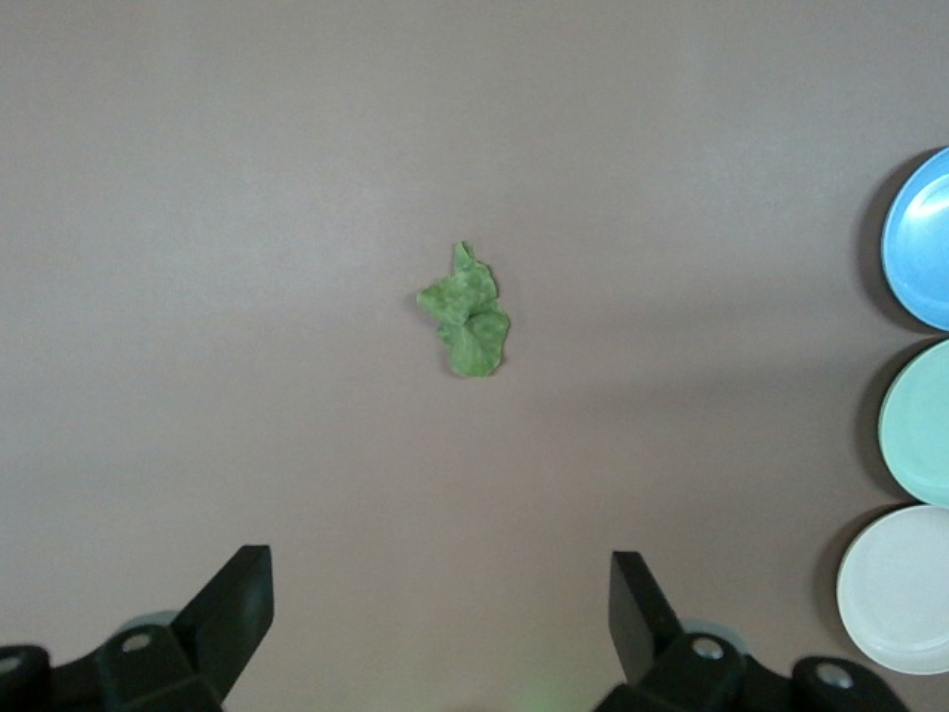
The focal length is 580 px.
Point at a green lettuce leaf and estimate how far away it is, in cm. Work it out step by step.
Position in the image: (463, 300)
Edge pixels: (439, 327), (496, 298)
Apparent span = sqrt((496 - 439)**2 + (327 - 298)**2) = 64 px
True span ~ 6.8 cm
Depth = focal length * true span / apparent span = 580 * 6.8 / 64 = 61.6 cm
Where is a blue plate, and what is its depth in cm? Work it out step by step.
Position in the image: (917, 221)
Edge pixels: (915, 171), (915, 316)
Apparent span = 316 - 171 = 145 px
True span ~ 14.8 cm
Depth = focal length * true span / apparent span = 580 * 14.8 / 145 = 59.2 cm
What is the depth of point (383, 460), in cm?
64.7
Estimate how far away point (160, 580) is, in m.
0.671
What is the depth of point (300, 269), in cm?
61.4
